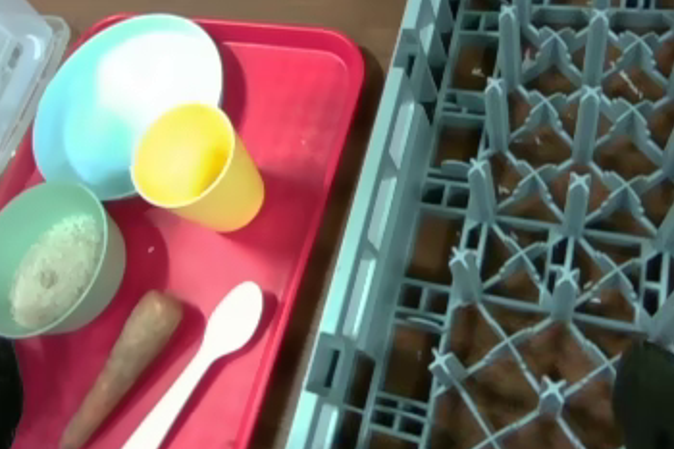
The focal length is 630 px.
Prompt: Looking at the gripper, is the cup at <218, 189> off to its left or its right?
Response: The cup at <218, 189>? left.

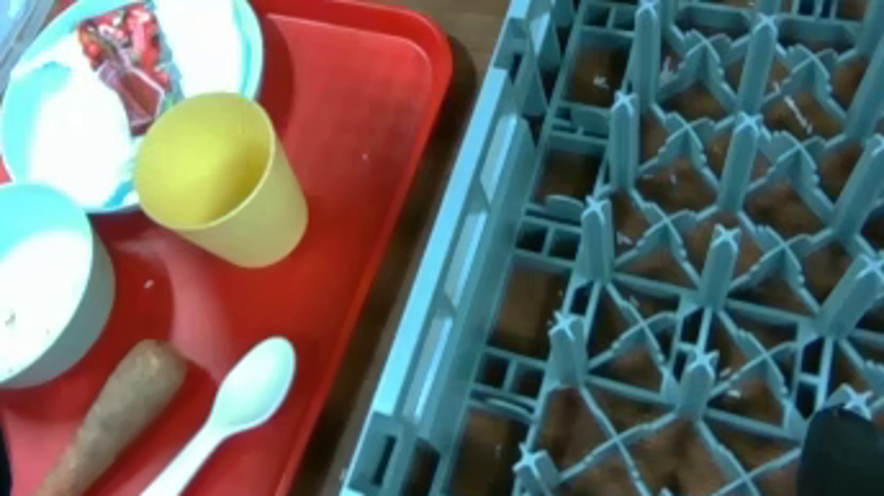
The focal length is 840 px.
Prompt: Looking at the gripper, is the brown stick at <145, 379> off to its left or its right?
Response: The brown stick at <145, 379>? left.

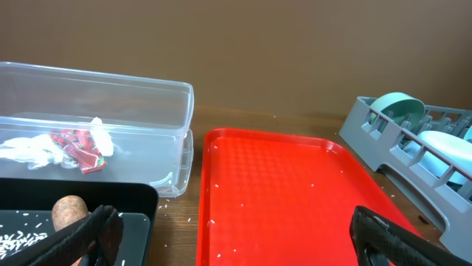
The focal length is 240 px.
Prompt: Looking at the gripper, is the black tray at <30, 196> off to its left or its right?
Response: The black tray at <30, 196>? left.

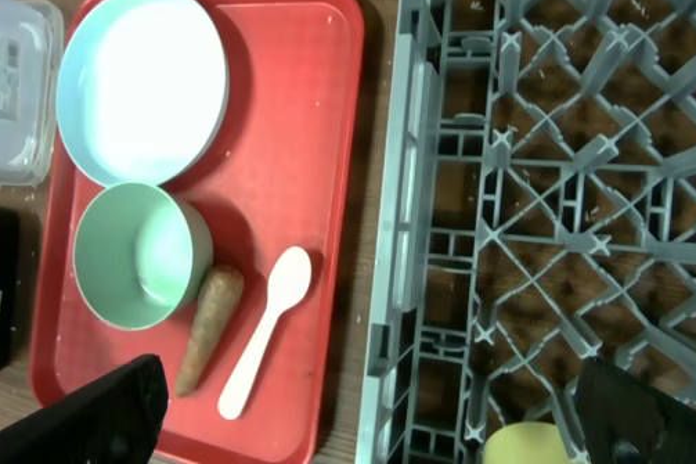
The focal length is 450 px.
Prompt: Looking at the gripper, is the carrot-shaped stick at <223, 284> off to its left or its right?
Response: The carrot-shaped stick at <223, 284>? left.

